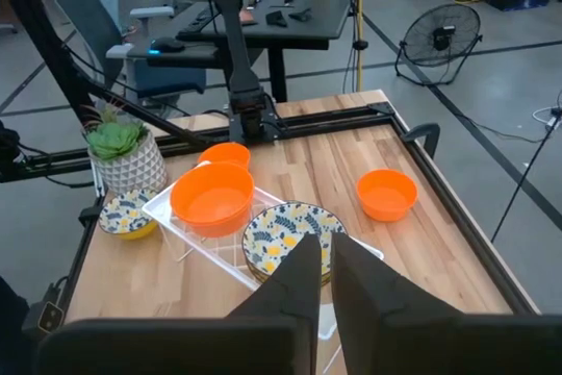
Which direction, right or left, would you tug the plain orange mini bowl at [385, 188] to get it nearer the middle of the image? left
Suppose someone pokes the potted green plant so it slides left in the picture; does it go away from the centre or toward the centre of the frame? away from the centre
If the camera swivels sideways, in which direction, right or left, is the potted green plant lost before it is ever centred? right
